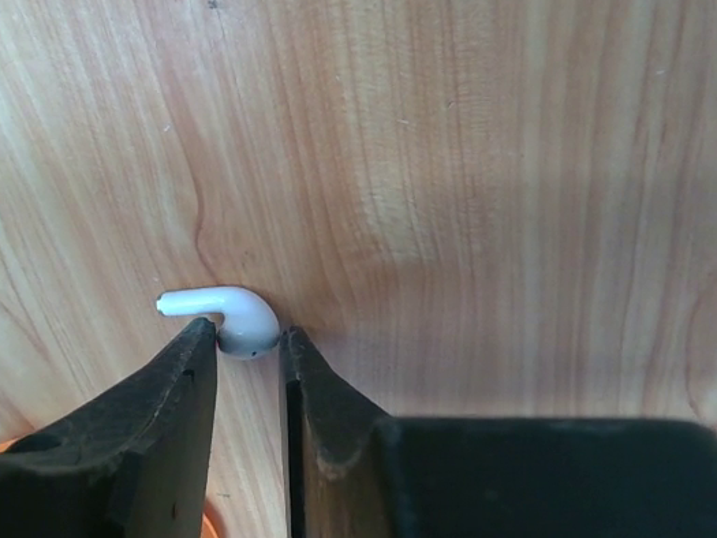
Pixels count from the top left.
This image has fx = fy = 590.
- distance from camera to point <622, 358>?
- About 5.7 in.
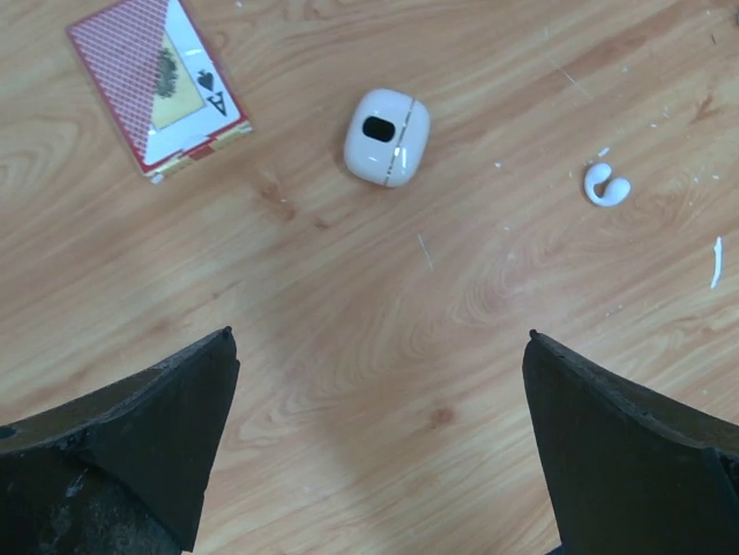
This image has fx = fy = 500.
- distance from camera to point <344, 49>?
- About 12.0 in.
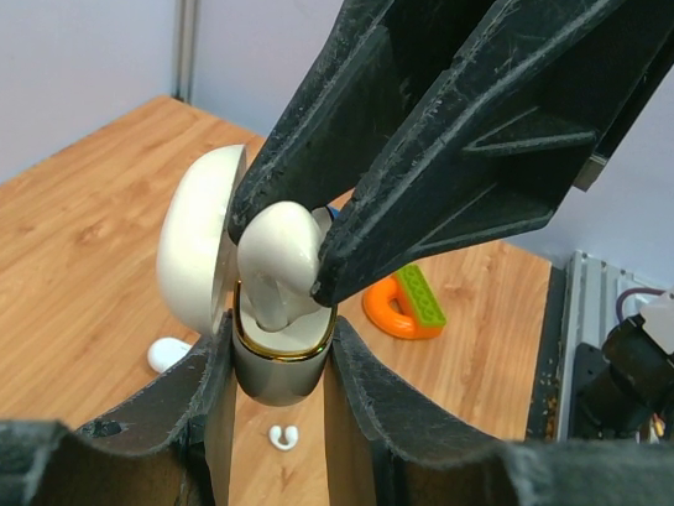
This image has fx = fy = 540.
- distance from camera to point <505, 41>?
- About 3.8 in.
